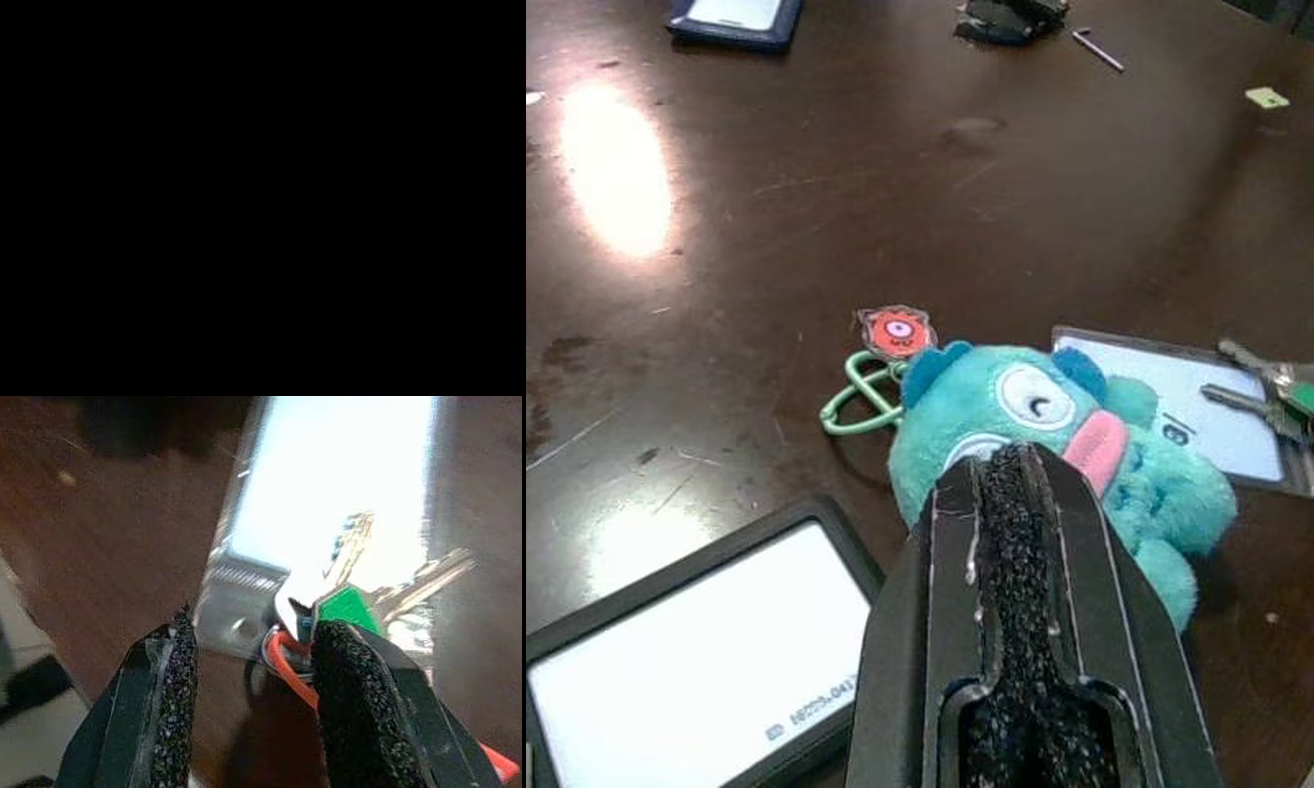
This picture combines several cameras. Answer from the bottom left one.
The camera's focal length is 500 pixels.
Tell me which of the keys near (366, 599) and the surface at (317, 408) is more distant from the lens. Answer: surface at (317, 408)
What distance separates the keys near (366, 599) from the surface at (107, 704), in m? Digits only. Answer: 0.084
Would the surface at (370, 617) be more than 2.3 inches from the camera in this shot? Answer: Yes
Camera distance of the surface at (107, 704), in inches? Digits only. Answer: 3.0
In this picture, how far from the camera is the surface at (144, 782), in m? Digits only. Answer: 0.065
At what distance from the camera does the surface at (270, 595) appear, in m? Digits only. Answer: 0.137
